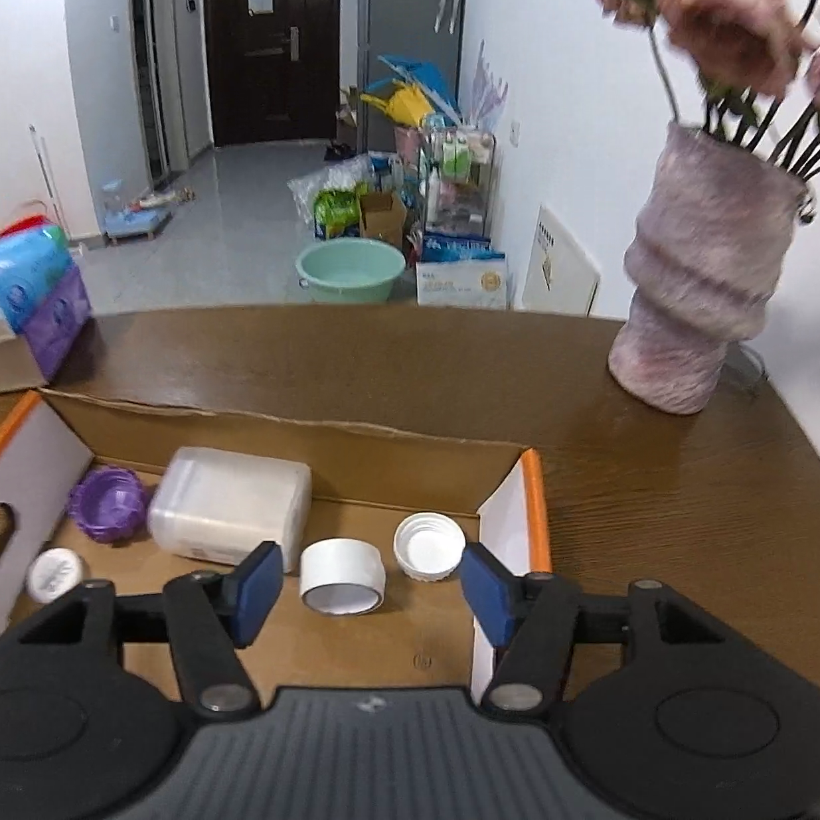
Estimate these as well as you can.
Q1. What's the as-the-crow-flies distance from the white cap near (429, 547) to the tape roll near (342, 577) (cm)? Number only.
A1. 6.5

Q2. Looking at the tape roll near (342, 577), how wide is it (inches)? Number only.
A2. 1.7

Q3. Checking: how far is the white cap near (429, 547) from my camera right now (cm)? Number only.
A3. 27.9

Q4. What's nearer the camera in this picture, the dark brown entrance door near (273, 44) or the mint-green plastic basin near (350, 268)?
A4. mint-green plastic basin

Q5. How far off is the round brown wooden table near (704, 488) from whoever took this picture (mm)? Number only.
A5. 332

